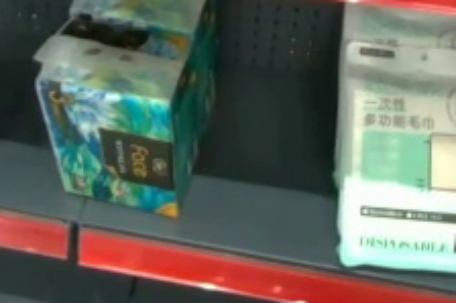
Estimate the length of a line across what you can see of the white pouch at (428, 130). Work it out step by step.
True span ≈ 23.4 cm
Edge pixels: (425, 271), (430, 49)
Apparent span = √((430 - 425)² + (271 - 49)²) = 222 px
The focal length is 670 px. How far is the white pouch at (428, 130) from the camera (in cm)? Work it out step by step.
Distance = focal length × true span / apparent span = 670 × 23.4 / 222 = 70.6 cm
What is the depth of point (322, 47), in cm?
85.3
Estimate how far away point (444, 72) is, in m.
0.724
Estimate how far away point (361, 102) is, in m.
0.706
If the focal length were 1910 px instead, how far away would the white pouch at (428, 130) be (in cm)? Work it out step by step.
Distance = focal length × true span / apparent span = 1910 × 23.4 / 222 = 201.3 cm
